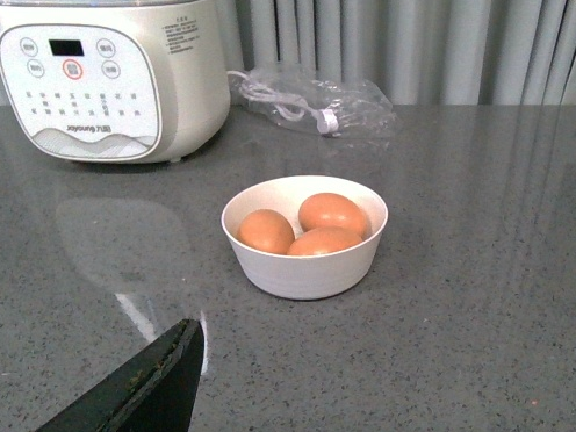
In which lateral direction, left or right, does the egg at pixel column 326, row 208 sit relative to the gripper?
left

Measured only along the gripper's pointing direction, how far away from the fingertips is the bowl at pixel column 299, row 278, in centimeters? No need to be exact. Say it as you would aloud.
seventeen centimetres

What is the depth gap between the gripper fingertips and the egg at pixel column 326, row 208, along the approach direction only, in centimeters? No need to be exact. Say it as you would aloud.
twenty-four centimetres

Lateral offset, tool tip to the bowl at pixel column 299, row 278, in centimeters? No need to be exact. Say it as you would aloud.
left by four centimetres

